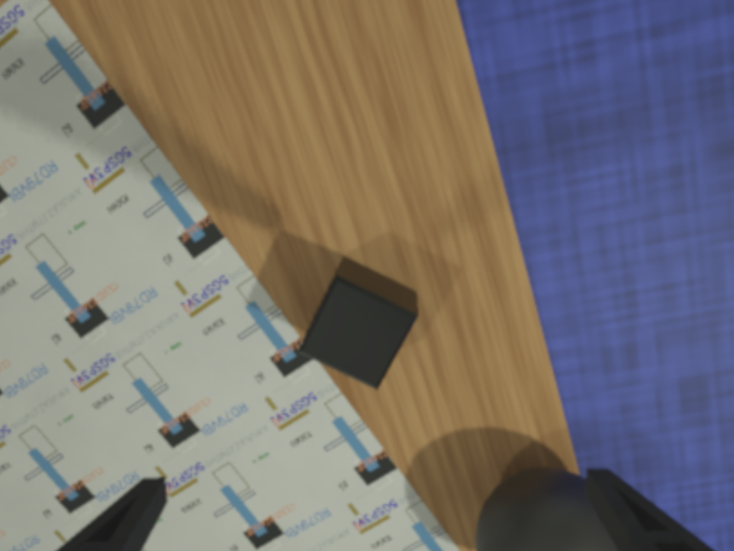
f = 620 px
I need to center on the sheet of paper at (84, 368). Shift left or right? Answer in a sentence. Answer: Relative to the end effector, the sheet of paper at (84, 368) falls on the left.
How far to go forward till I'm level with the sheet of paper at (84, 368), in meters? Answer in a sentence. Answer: Along the gripper's pointing direction, the sheet of paper at (84, 368) lies ahead of the fingertips by 0.12 meters.
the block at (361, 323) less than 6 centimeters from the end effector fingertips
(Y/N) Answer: N
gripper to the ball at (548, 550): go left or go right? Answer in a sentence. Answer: To reach the ball at (548, 550), the hand has to go right.
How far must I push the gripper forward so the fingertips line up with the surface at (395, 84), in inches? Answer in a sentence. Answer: The approach-axis offset between the TCP and the surface at (395, 84) is 4 inches.
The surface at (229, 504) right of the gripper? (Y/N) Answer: N
